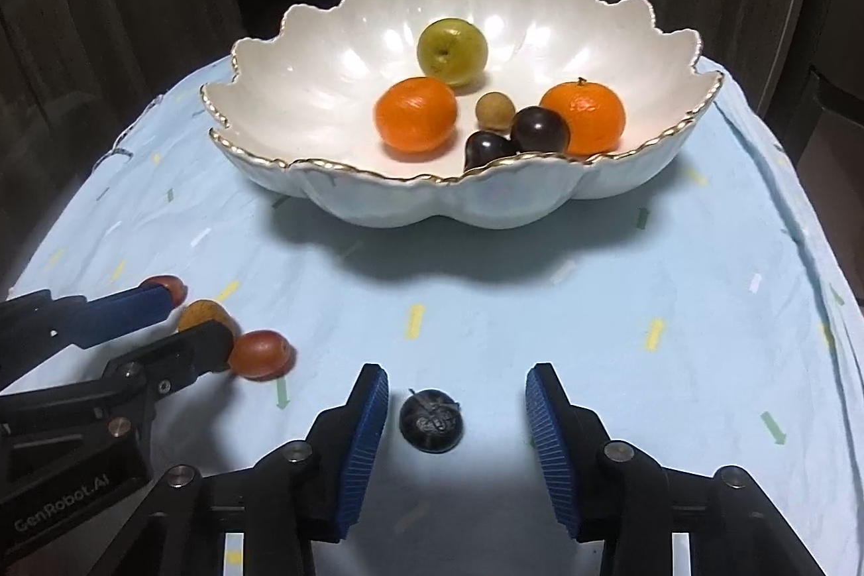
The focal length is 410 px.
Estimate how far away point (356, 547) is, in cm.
10.7
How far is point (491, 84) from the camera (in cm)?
26.4
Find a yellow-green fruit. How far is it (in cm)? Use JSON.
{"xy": [496, 111], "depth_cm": 21.4}
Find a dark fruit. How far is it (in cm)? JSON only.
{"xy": [540, 128], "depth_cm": 17.3}
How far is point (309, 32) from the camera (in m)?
0.253
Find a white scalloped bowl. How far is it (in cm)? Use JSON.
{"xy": [293, 113], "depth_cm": 23.5}
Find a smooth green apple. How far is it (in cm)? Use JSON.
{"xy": [452, 48], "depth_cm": 23.1}
